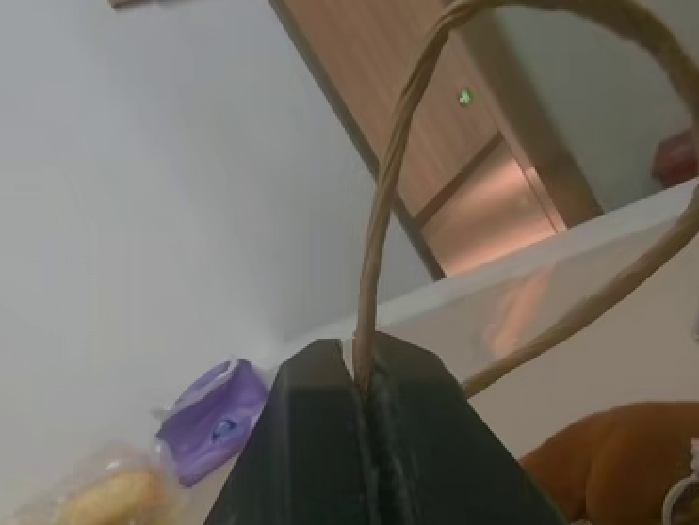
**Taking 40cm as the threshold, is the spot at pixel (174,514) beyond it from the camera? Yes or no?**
Yes.

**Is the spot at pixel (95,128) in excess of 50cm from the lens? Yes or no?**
Yes.

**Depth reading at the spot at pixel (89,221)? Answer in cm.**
84.8cm.

